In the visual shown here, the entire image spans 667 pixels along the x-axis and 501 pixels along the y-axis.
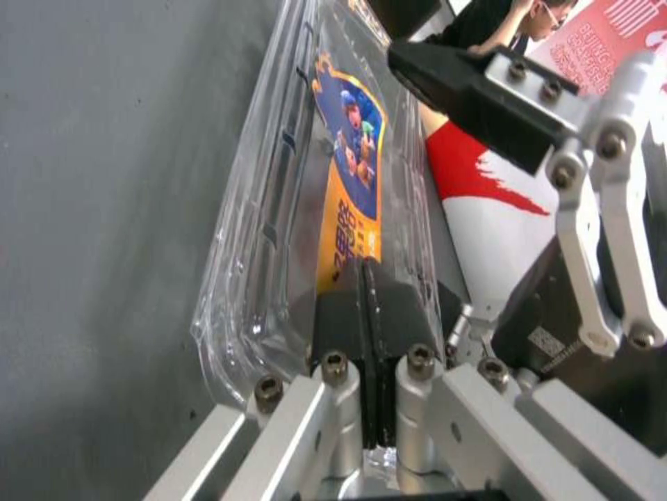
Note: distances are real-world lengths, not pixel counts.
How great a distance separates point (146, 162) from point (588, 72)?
35.5 cm

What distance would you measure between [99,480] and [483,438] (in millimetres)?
85

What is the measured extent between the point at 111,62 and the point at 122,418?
91 mm

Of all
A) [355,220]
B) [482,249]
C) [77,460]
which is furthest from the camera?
[482,249]

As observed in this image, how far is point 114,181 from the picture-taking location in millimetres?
103

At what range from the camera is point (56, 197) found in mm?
90

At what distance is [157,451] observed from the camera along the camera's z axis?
3.44 inches

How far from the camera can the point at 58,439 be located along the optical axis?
0.241 ft

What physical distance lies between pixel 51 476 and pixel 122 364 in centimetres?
2.2

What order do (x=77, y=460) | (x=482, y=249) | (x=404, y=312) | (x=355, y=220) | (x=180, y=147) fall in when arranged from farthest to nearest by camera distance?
1. (x=482, y=249)
2. (x=355, y=220)
3. (x=180, y=147)
4. (x=404, y=312)
5. (x=77, y=460)

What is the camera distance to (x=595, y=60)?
0.29 metres

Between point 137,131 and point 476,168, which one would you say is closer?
point 137,131

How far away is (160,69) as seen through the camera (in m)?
0.13

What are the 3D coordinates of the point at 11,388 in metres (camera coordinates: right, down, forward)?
(-0.068, 0.022, 0.071)

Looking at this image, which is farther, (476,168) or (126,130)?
(476,168)

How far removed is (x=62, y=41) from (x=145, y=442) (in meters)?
0.10

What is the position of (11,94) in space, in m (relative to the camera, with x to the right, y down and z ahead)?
(-0.087, -0.032, 0.090)

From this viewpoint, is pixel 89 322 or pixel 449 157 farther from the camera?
pixel 449 157

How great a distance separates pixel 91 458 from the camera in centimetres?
7.7

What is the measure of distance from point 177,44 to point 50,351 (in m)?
0.11

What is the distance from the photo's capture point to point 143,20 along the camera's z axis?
0.14 metres

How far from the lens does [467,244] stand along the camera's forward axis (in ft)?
1.11

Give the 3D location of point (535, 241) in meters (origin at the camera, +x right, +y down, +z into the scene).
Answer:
(0.179, -0.007, 0.298)
